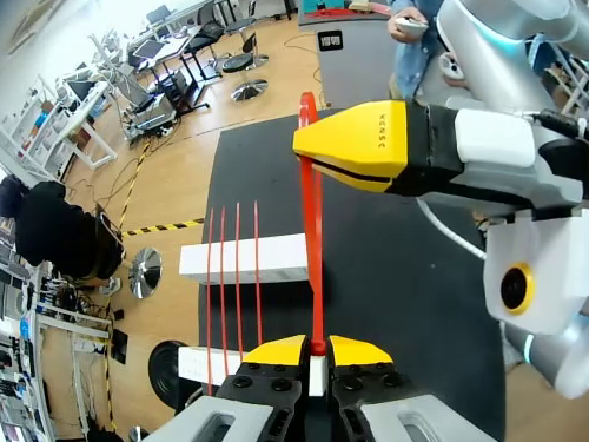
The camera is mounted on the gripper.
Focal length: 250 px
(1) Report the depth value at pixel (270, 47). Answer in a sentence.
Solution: Pixel (270, 47) sits 2699 millimeters from the camera.
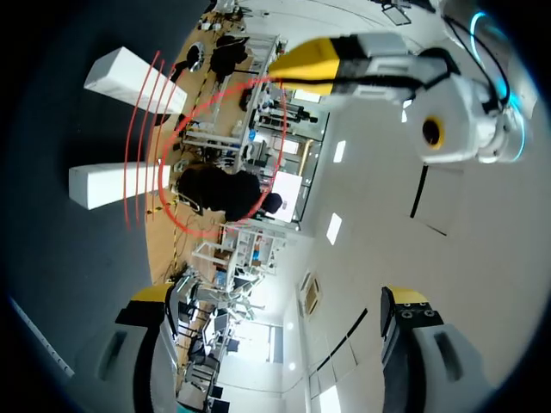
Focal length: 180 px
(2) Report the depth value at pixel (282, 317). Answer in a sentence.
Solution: Pixel (282, 317) sits 5583 millimeters from the camera.
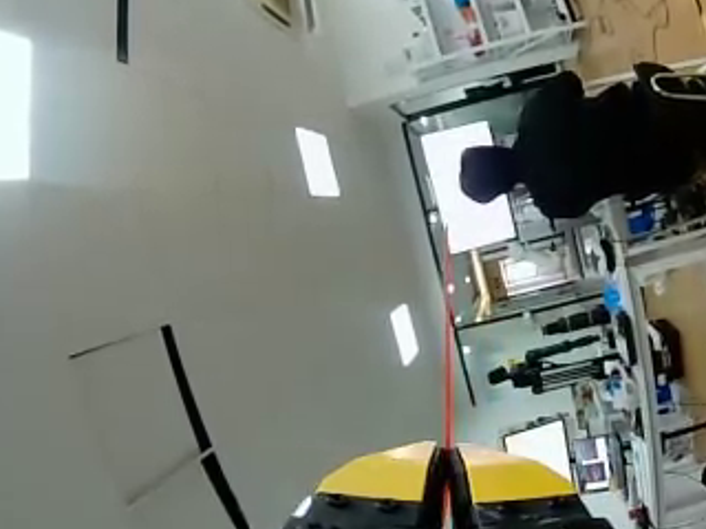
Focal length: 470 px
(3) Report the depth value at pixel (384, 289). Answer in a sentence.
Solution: Pixel (384, 289) sits 4797 millimeters from the camera.
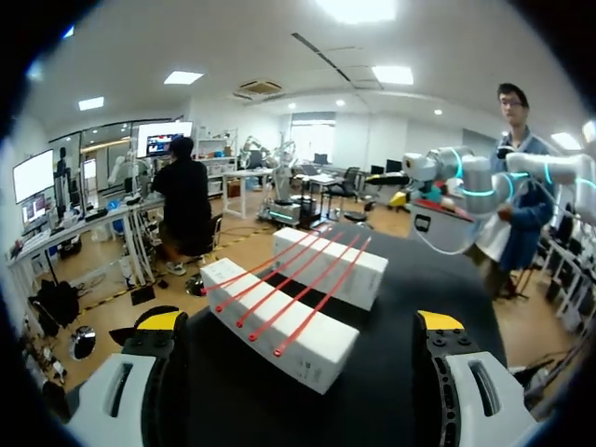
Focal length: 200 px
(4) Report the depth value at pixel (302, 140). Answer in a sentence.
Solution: Pixel (302, 140) sits 5851 millimeters from the camera.
